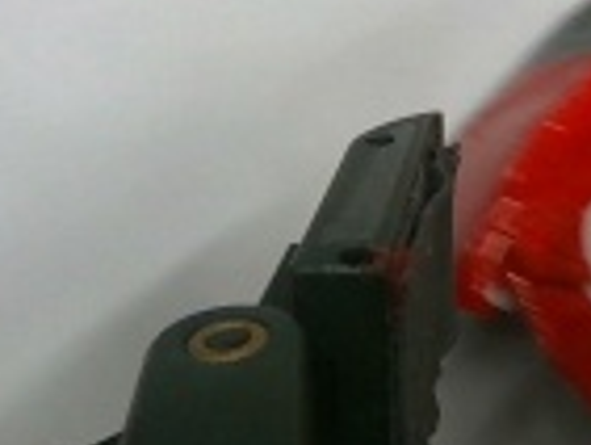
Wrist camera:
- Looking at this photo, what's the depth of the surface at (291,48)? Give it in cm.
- Its depth is about 16.4 cm.
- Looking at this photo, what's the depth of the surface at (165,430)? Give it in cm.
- Its depth is about 6.5 cm.
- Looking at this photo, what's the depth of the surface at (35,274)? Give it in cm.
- Its depth is about 14.9 cm.
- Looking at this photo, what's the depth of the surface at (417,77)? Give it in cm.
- Its depth is about 16.2 cm.
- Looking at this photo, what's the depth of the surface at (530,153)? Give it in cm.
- Its depth is about 11.6 cm.
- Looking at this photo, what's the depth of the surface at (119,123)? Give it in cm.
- Its depth is about 15.9 cm.
